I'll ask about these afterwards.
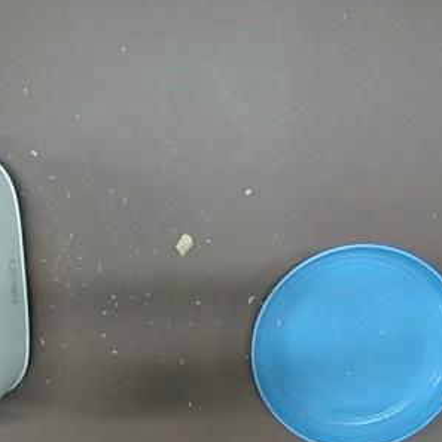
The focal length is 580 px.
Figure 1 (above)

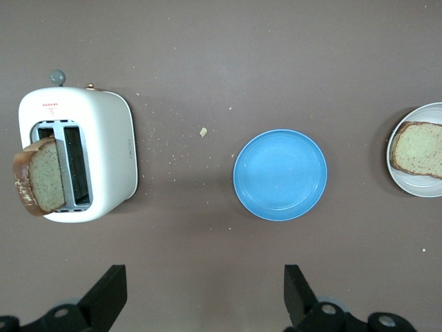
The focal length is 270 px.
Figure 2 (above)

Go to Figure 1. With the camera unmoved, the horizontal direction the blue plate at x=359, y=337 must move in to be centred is left.
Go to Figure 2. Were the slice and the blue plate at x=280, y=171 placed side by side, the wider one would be the blue plate.
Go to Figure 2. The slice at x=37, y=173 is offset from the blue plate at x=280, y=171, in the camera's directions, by 0.388 m to the left, 0.001 m down and 0.206 m back.
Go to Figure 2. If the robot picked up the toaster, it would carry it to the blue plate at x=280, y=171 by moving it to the right in the frame.
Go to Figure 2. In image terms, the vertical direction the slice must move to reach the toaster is up.
